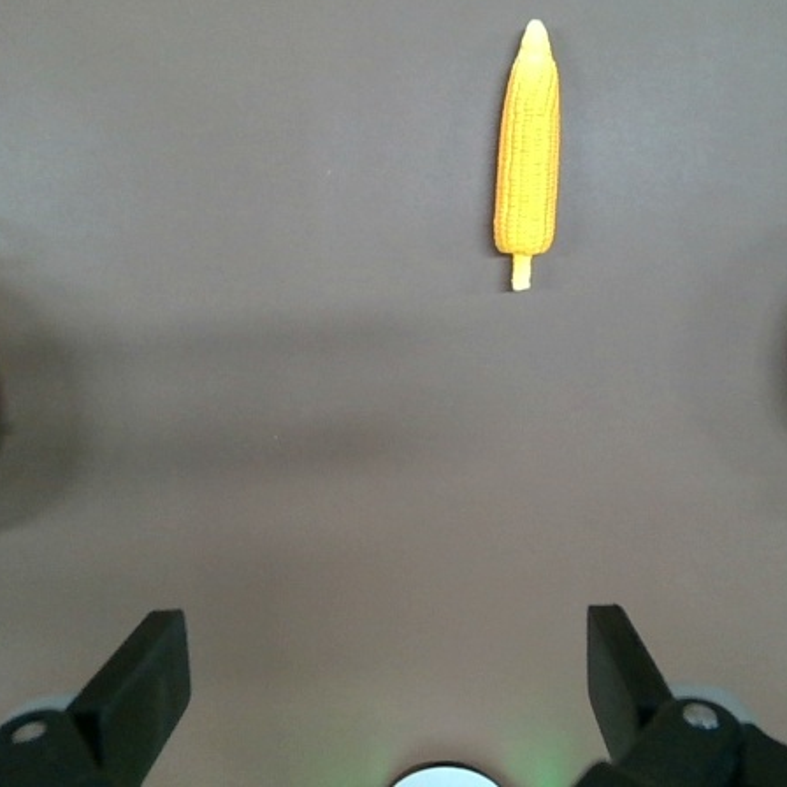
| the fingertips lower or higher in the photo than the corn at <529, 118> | lower |
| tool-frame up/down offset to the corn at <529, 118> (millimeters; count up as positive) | 209 |
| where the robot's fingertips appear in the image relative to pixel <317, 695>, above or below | above |
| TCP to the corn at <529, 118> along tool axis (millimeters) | 387 |
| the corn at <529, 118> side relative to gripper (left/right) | right |
